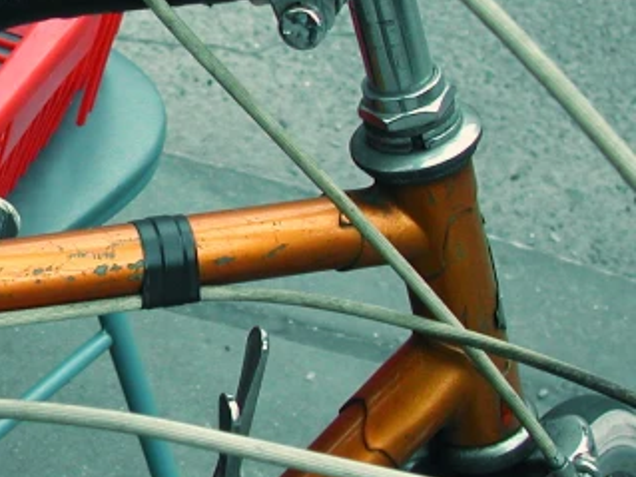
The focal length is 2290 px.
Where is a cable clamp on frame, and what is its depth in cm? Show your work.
Pixel: (168, 262)
Edges: (164, 214), (172, 306)
Size in the image = √((172 − 164)² + (306 − 214)²) = 92 px
Actual size ≈ 3.0 cm
Depth = focal length × actual size / size in the image = 2290 × 3.0 / 92 = 74.7 cm
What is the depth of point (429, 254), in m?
0.791
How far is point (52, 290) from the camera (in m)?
0.751
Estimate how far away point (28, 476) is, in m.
1.500
